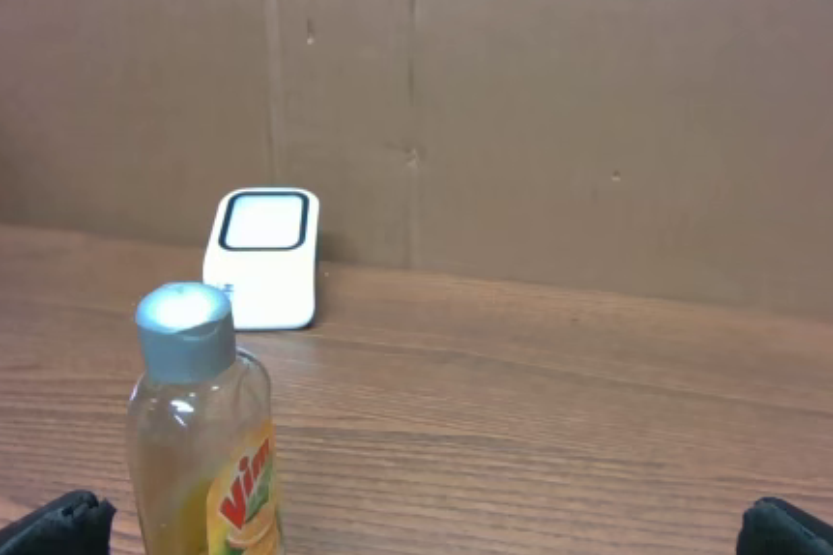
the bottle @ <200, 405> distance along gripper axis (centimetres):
11
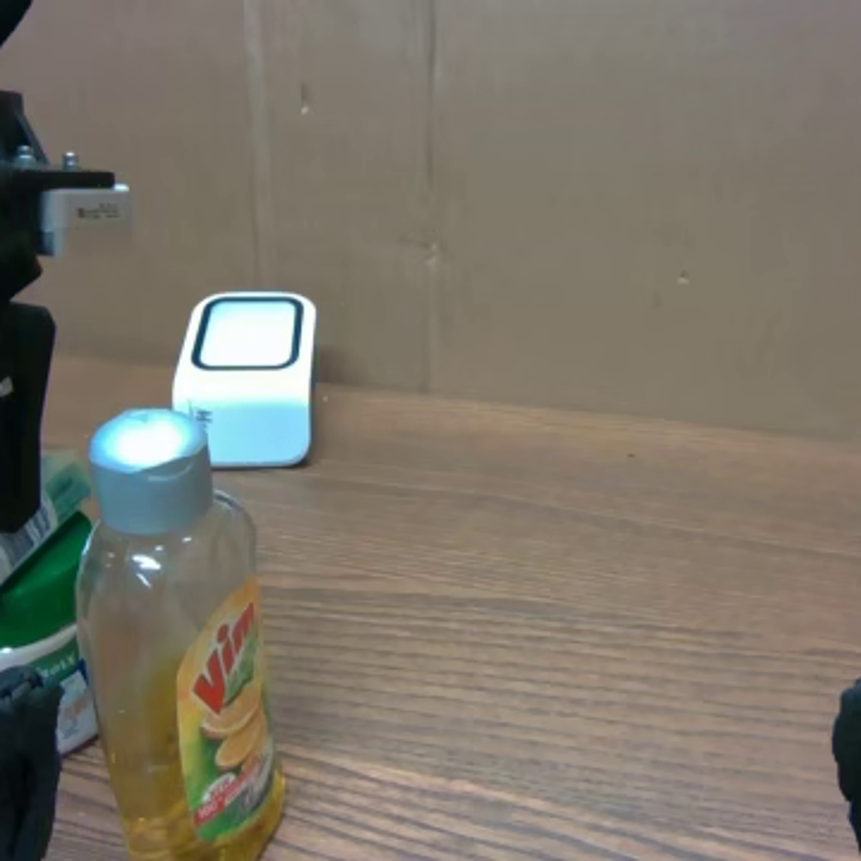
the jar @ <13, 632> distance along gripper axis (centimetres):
14
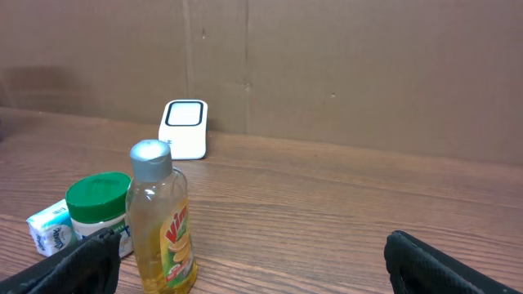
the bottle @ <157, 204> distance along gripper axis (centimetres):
10
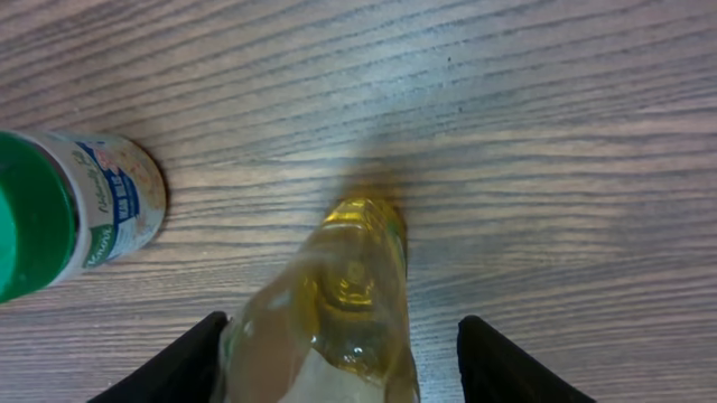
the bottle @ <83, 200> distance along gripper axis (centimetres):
6
